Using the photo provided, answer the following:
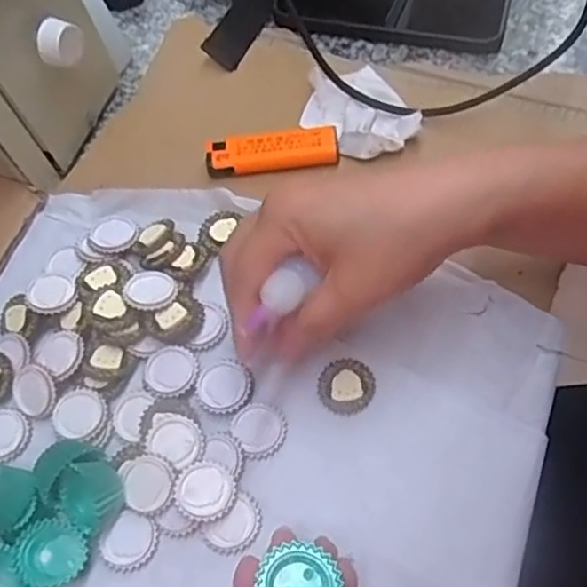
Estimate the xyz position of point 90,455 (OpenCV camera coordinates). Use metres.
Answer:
(-0.097, 0.079, 0.322)

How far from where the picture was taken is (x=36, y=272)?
0.39m

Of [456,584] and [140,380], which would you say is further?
[140,380]

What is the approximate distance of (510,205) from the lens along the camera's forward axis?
0.900 feet

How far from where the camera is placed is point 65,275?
0.39 meters

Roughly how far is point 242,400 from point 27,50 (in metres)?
0.23

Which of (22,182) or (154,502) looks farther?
(22,182)

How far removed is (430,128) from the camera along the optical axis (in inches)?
16.33

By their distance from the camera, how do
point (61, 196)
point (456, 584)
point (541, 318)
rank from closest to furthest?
1. point (456, 584)
2. point (541, 318)
3. point (61, 196)

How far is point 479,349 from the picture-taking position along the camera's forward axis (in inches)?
13.18

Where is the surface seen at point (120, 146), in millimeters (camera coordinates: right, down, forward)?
(-113, -95, 449)

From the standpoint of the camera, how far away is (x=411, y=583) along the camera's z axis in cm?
29.7

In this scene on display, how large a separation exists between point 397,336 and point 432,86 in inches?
7.60

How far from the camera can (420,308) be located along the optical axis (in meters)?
0.35

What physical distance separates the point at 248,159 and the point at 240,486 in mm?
194

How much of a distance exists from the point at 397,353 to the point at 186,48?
0.934ft

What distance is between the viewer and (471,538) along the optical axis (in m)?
0.30

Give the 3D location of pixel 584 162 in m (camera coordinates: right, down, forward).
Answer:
(0.127, -0.056, 0.285)

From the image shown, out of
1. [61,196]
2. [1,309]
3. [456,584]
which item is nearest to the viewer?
[456,584]

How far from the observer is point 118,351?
1.177ft

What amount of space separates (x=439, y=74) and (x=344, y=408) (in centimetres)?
24.8

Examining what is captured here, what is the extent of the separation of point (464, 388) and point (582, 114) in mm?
210

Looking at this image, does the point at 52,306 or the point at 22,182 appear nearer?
the point at 52,306
